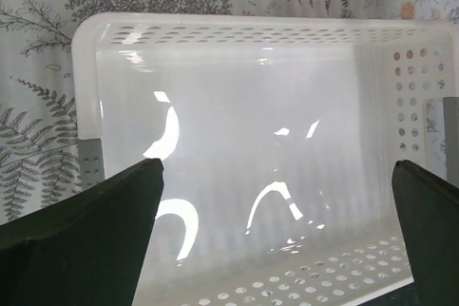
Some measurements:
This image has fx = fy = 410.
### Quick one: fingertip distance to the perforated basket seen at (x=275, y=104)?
20.6 cm

